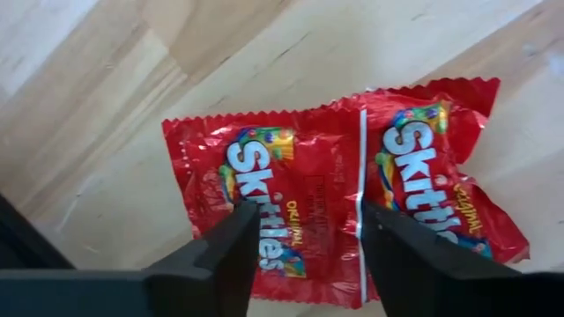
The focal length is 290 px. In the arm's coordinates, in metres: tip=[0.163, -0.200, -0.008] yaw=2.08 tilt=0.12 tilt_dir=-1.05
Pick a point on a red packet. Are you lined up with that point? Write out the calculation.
Red packet: at (277, 158)
Spot straight below the gripper: (310, 210)
Gap right in the image ≈ -0.011 m
Gap up in the image ≈ 0.024 m
Image right, in the arm's axes = (cos(yaw), sin(yaw)) = (cos(2.08), sin(2.08)) = (-0.487, 0.873)
Image up, in the arm's axes = (-sin(yaw), cos(yaw)) = (-0.873, -0.487)
Move = gap right · image right + gap up · image up = -0.011 · (-0.487, 0.873) + 0.024 · (-0.873, -0.487) = (-0.016, -0.021) m
Goal = tip + move = (0.163, -0.200) + (-0.016, -0.021) = (0.147, -0.221) m
Length of the move = √((-0.016)² + (-0.021)²) = 0.026 m
Lined up (within 0.02 m)? 0.026 ≥ 0.02, so no
